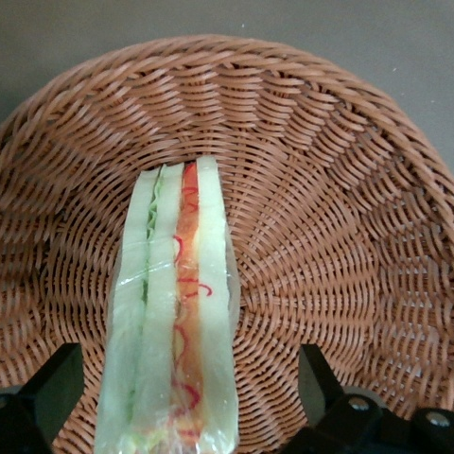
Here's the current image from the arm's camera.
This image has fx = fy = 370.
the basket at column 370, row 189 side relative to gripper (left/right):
right
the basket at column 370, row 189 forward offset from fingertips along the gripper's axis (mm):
64
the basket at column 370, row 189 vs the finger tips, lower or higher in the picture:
higher
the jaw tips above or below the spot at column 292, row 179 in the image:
below
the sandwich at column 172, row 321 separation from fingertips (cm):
3
